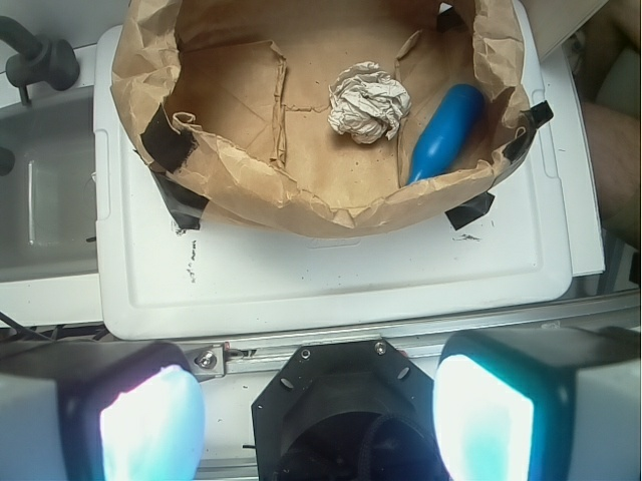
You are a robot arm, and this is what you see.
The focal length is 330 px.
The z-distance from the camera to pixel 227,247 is 29 centimeters.
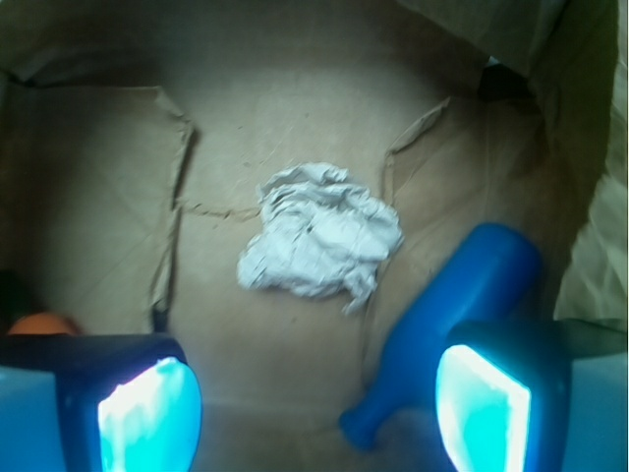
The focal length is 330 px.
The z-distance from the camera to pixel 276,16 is 15 centimeters.
